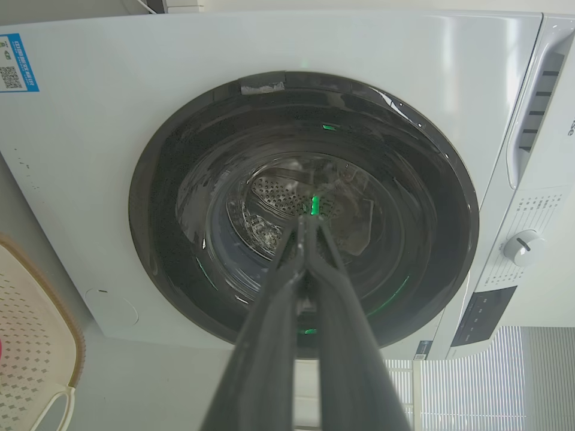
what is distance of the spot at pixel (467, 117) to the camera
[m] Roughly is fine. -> 0.33
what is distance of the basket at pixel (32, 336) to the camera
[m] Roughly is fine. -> 0.44
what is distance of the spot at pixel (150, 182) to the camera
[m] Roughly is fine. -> 0.40
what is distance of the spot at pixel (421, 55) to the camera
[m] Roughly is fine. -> 0.30
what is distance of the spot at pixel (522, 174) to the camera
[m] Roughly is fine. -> 0.37
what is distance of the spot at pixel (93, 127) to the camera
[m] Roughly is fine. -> 0.41
